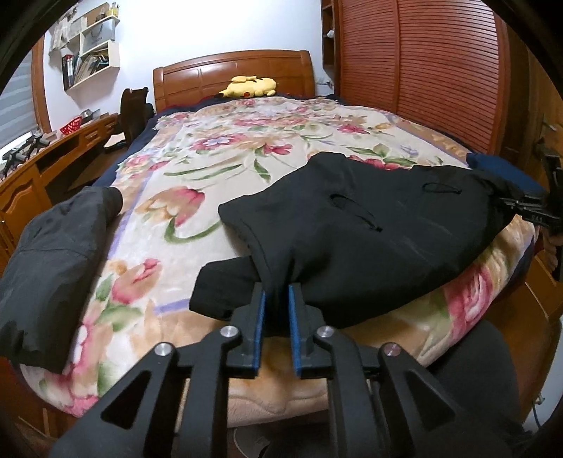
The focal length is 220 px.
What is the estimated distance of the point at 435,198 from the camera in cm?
27.2

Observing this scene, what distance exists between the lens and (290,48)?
149.7cm

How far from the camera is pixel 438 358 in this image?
0.543ft

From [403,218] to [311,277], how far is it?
0.545 feet

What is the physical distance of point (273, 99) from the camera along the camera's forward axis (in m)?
1.43

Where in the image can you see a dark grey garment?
(56, 261)

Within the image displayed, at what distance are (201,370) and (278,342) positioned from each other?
0.13 metres

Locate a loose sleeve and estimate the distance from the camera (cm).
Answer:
(222, 289), 15.8 cm

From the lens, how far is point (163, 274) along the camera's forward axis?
242 mm

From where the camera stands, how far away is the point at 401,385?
46 millimetres

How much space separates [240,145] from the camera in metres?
0.64

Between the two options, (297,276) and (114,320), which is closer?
(297,276)

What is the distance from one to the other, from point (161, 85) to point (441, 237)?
2118 millimetres

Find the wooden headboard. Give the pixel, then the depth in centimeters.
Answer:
(232,74), 148.1 centimeters

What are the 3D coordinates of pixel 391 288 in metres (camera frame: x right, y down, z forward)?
(0.083, 0.040, 0.142)

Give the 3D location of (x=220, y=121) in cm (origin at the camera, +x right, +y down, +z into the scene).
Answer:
(-32.2, -61.8, 104.1)

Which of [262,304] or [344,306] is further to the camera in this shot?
[344,306]

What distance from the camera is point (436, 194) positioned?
0.28m

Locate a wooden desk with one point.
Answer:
(32, 169)

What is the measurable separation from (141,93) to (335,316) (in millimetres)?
1659

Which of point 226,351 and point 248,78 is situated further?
point 248,78

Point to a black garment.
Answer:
[369,229]

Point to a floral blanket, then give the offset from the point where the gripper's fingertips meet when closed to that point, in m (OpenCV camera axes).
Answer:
(218, 152), offset (-0.183, -0.285, 0.480)
